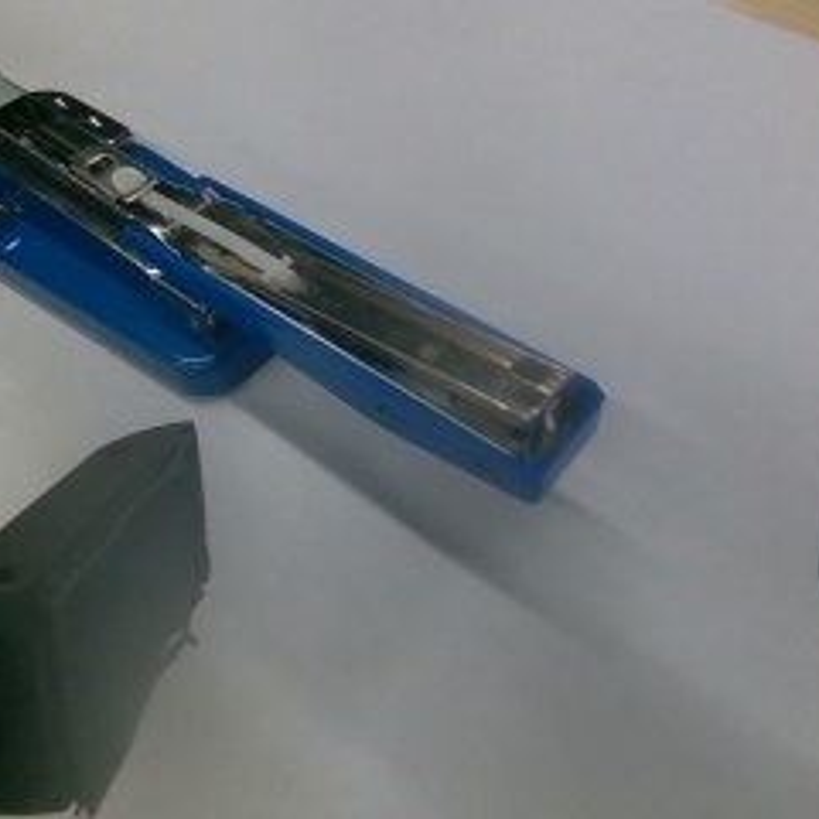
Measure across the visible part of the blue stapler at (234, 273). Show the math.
Actual size: about 4.6 cm
Edge pixels: (174, 384), (269, 210)
Apparent size = sqrt((269 - 174)^2 + (384 - 210)^2) = 198 px
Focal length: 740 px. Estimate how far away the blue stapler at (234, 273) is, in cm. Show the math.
Depth = focal length * actual size / apparent size = 740 * 4.6 / 198 = 17.2 cm
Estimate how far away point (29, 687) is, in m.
0.06
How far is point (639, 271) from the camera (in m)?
0.20
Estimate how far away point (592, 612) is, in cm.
14.7
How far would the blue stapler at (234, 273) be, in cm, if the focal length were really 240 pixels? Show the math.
Depth = focal length * actual size / apparent size = 240 * 4.6 / 198 = 5.6 cm
